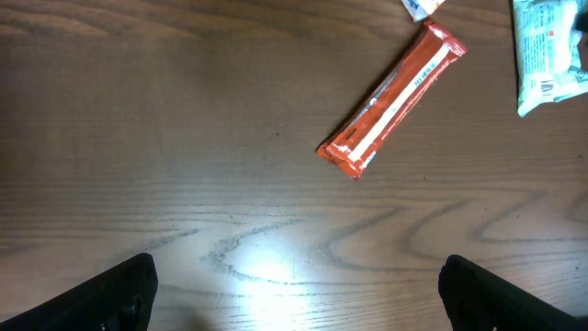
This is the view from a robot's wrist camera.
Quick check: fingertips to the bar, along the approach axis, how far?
22.2 centimetres
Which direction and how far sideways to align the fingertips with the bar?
Right: 9.4 centimetres
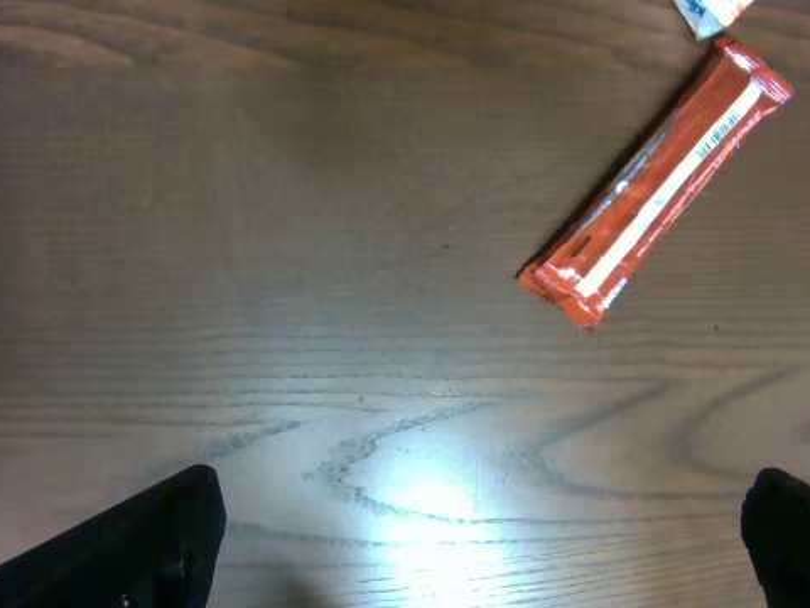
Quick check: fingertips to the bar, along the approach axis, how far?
22.4 centimetres
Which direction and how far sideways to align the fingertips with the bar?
Right: 9.7 centimetres
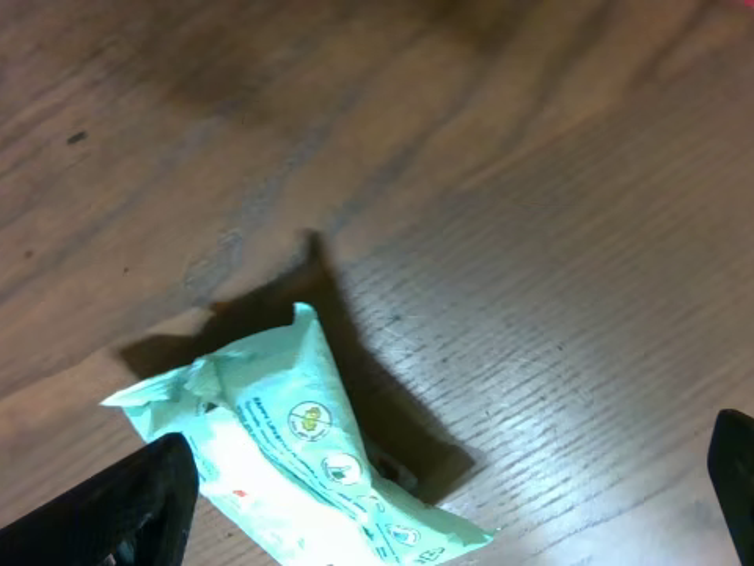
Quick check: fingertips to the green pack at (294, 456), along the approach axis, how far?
4.8 centimetres
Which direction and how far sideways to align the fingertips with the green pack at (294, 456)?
Left: 4.5 centimetres
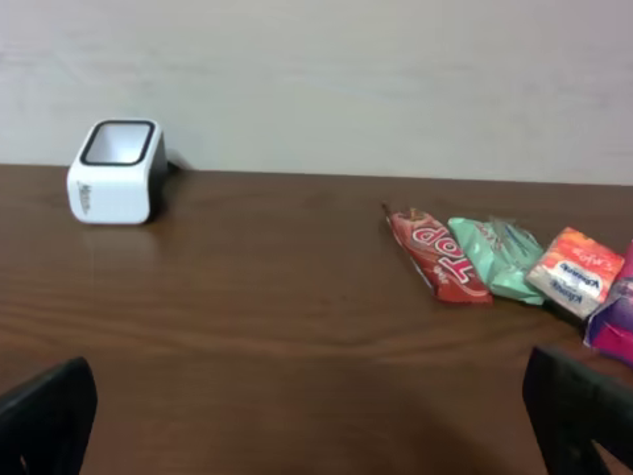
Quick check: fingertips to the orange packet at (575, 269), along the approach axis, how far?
22.4 centimetres
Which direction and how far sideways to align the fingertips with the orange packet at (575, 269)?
Right: 21.5 centimetres
